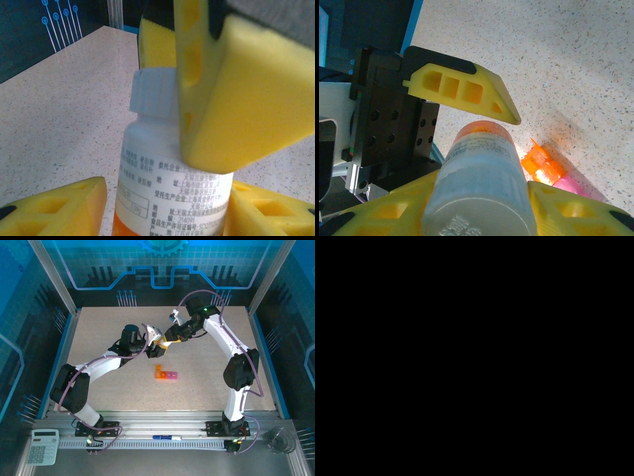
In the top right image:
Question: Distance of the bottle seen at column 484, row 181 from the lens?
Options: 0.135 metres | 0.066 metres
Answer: 0.066 metres

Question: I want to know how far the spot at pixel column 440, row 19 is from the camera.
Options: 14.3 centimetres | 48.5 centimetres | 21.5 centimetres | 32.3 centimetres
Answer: 48.5 centimetres

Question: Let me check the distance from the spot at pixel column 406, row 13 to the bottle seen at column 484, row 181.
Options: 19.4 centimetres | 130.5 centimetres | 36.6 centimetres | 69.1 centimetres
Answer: 69.1 centimetres

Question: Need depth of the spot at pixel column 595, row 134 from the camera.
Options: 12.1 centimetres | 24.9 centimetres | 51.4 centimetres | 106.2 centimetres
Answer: 24.9 centimetres

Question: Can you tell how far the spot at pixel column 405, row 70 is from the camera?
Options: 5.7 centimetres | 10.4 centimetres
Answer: 10.4 centimetres

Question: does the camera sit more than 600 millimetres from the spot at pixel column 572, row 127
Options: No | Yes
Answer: No

